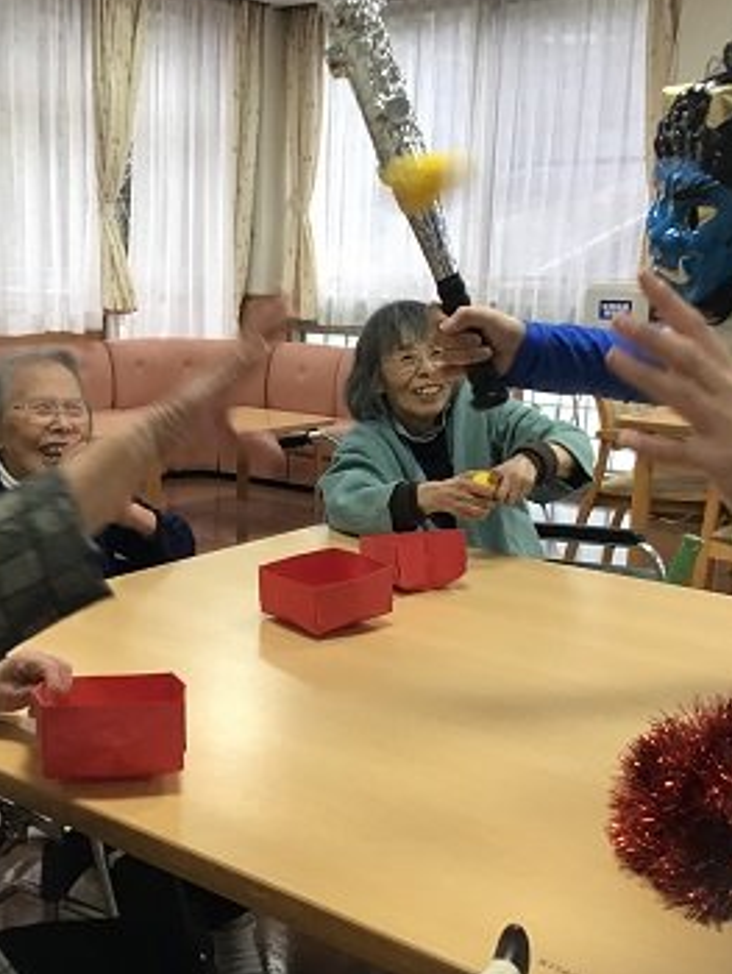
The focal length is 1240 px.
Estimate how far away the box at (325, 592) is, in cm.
193.1
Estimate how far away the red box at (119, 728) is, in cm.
142.8
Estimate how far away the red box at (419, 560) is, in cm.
214.1
